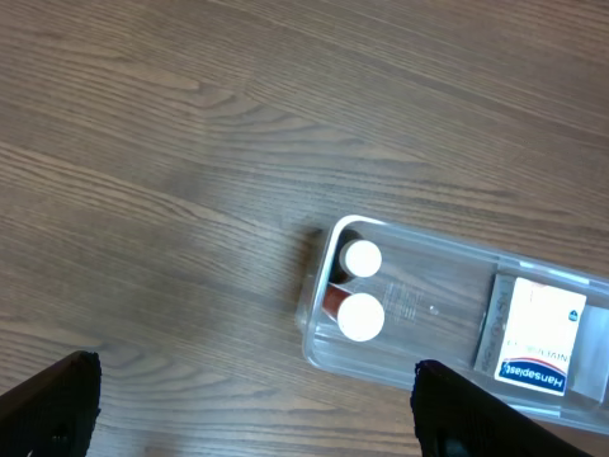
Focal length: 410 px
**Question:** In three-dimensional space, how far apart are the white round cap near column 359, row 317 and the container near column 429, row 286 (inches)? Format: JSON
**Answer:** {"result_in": 7.6}

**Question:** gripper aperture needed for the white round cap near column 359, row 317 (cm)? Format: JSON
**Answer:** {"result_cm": 3.5}

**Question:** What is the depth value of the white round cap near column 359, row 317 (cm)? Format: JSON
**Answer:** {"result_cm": 29.7}

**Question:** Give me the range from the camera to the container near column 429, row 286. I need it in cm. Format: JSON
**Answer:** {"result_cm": 45.1}

